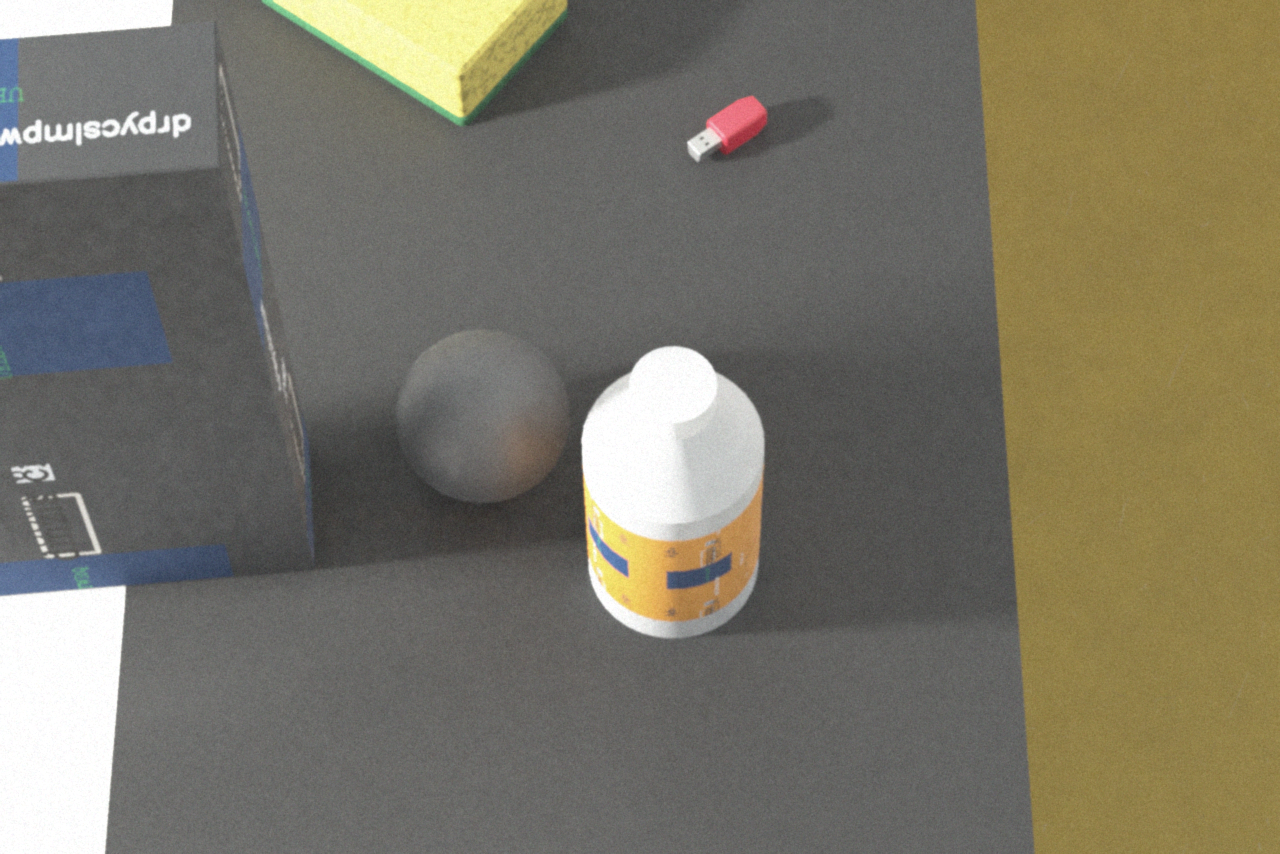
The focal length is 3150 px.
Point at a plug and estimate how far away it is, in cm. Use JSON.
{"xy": [729, 129], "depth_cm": 129.3}
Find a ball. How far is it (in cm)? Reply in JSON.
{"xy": [482, 416], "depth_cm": 117.4}
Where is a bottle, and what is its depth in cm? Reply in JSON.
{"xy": [673, 495], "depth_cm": 110.8}
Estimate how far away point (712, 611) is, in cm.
118.5
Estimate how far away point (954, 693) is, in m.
1.187
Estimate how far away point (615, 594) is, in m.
1.184
